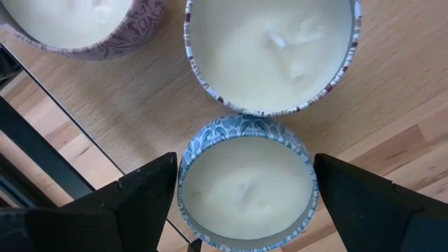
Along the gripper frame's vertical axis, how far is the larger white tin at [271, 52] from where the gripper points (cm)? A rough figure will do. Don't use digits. Up by five centimetres
